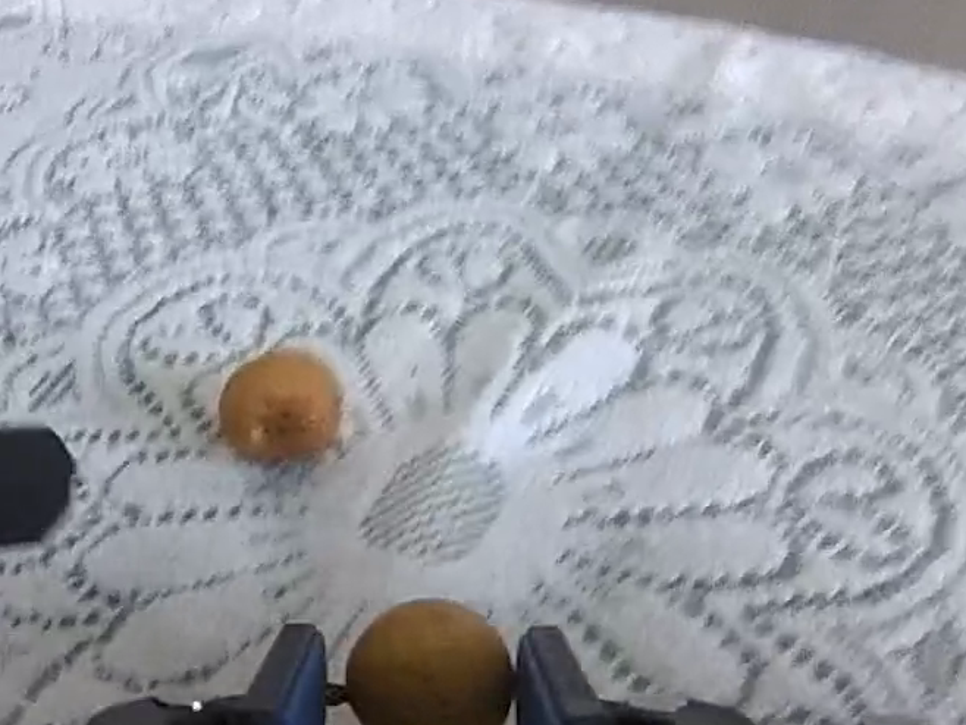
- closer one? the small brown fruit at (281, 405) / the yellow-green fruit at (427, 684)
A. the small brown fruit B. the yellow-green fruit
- B
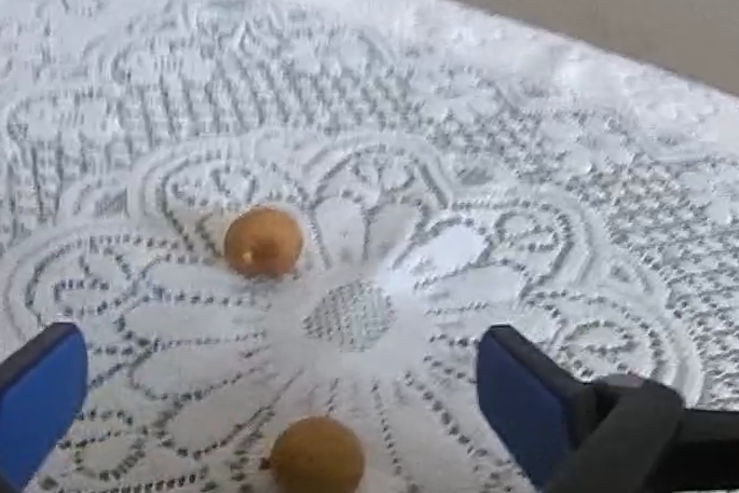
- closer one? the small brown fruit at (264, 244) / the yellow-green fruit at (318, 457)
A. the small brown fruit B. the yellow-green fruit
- B
